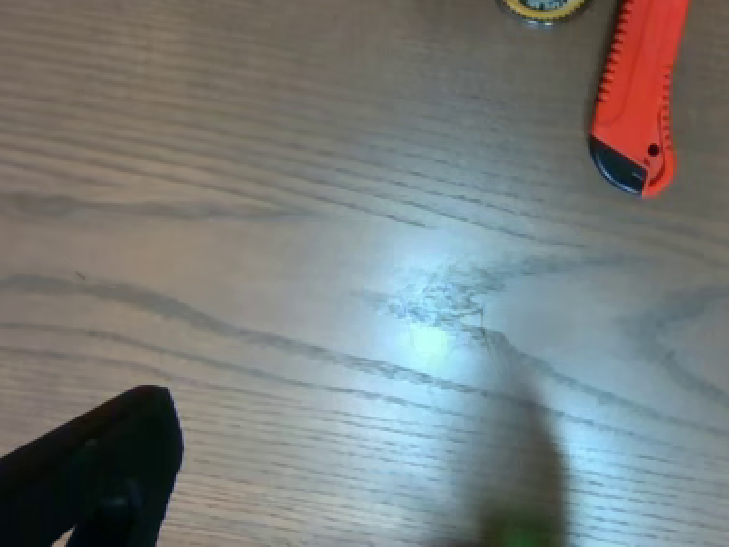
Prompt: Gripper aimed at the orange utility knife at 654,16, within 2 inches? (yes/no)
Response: no

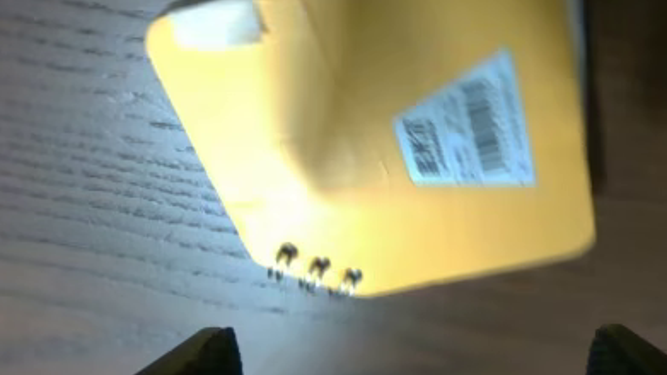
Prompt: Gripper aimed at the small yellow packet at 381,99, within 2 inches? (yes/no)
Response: yes

